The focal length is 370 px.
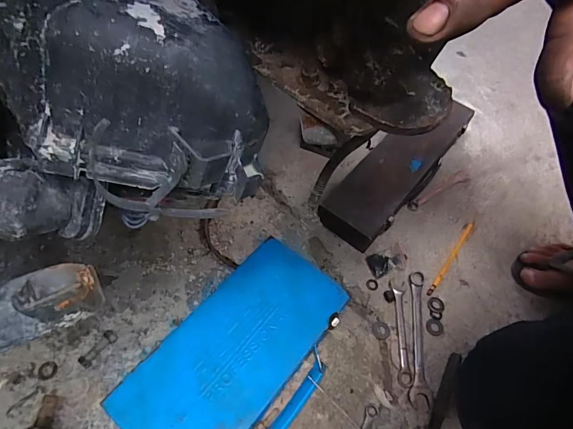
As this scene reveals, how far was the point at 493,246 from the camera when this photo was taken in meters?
0.675

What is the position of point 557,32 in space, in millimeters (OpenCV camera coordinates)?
(131, -88, 178)

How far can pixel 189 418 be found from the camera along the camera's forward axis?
42.9 centimetres

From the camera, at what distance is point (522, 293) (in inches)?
24.62

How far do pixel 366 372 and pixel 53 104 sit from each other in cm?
49.4

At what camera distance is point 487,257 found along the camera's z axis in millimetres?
660

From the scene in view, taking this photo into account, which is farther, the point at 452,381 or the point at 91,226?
the point at 452,381

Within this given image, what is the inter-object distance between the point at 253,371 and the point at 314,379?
87 mm

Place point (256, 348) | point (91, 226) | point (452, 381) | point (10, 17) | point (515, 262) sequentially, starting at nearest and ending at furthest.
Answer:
point (10, 17) < point (91, 226) < point (256, 348) < point (452, 381) < point (515, 262)

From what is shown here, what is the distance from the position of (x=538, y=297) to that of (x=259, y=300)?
476mm

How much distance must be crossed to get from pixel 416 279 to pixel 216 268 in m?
0.331

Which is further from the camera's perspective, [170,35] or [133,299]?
[133,299]

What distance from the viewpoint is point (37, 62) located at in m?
0.201

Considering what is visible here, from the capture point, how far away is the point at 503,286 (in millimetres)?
631

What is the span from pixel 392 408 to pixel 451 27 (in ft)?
1.699

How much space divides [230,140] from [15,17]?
12.4 centimetres

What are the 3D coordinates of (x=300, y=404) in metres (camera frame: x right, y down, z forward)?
(0.018, 0.246, 0.477)

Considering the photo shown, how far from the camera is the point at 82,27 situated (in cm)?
19.0

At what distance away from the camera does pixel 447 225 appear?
2.283 feet

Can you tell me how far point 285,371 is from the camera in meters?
0.465

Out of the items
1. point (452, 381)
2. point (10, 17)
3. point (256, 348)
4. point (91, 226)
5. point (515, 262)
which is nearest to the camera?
point (10, 17)

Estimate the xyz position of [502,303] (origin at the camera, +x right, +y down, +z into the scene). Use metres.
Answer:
(0.359, 0.149, 0.612)

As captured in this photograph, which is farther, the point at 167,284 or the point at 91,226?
the point at 167,284
